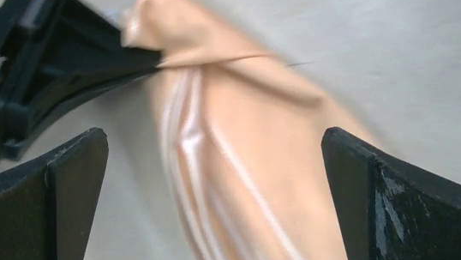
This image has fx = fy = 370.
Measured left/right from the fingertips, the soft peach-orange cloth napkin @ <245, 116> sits 0.02 m to the right.
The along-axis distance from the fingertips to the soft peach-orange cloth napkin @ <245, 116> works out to 0.07 m.
